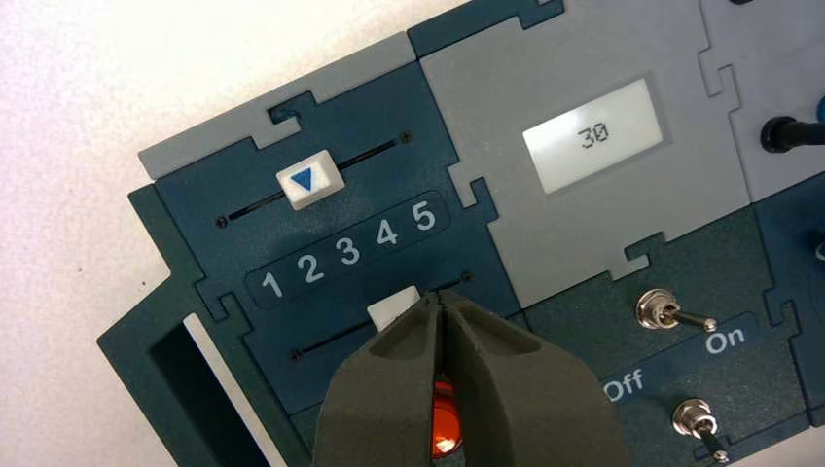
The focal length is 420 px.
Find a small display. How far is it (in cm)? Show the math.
Location: (586, 140)
Endpoints: (534, 163), (655, 109)
Apparent span = √((655 - 534)² + (163 - 109)²) = 133 px
Real span ≈ 4.9 cm
Depth = focal length × real span / apparent span = 420 × 4.9 / 133 = 15.5 cm
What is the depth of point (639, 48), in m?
0.15
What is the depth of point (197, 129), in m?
0.14
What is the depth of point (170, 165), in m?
0.14
